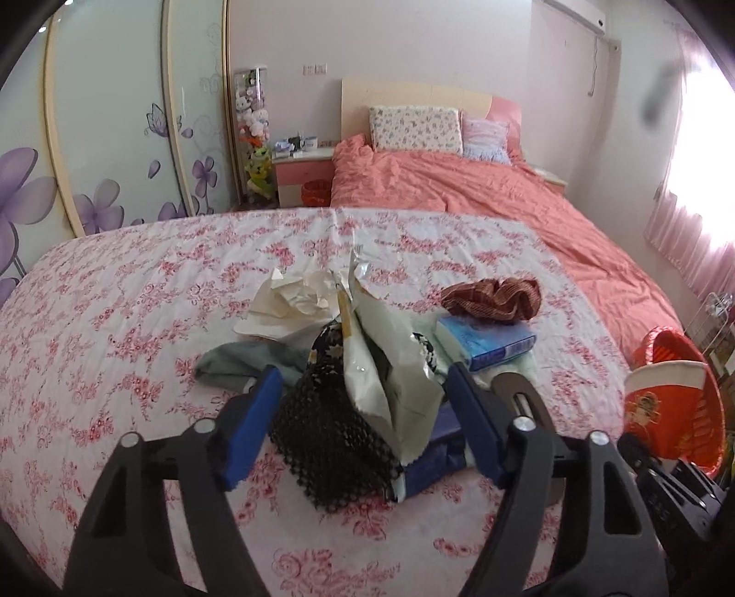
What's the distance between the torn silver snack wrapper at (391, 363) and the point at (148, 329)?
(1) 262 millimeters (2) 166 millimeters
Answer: 1
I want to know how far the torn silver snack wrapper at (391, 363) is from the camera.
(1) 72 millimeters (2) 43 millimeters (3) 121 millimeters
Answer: 3
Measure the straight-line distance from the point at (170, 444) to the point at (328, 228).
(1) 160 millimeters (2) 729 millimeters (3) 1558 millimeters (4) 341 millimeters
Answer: 4
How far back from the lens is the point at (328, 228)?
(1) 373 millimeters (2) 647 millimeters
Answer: 1
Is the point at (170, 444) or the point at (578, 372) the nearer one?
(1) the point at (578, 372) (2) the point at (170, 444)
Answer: 2
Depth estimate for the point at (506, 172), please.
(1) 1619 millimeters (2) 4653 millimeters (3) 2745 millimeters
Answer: 1
